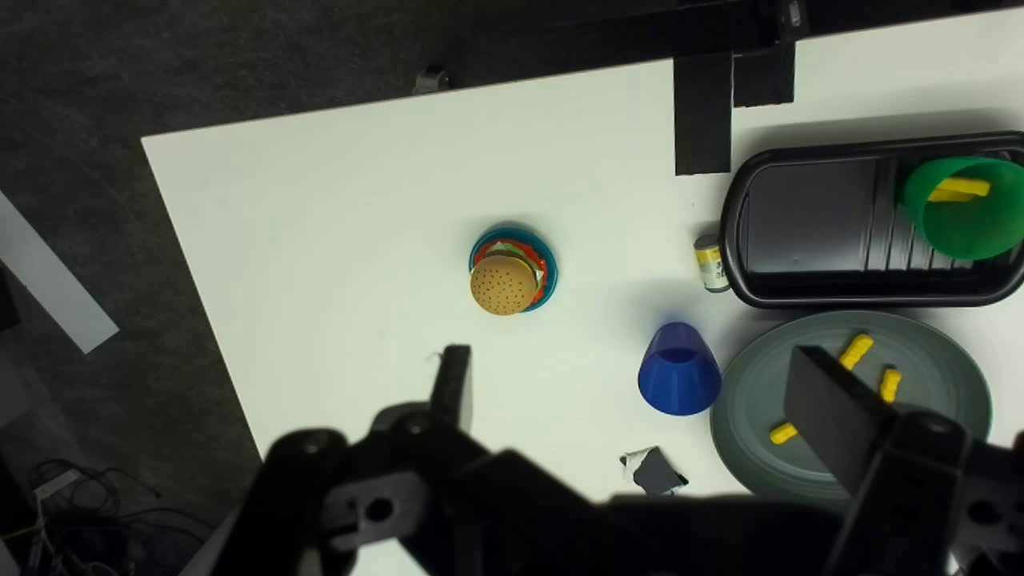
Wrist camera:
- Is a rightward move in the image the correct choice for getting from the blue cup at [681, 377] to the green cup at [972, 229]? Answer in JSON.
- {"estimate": "yes"}
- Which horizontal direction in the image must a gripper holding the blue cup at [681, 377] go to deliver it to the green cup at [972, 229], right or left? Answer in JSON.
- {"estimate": "right"}
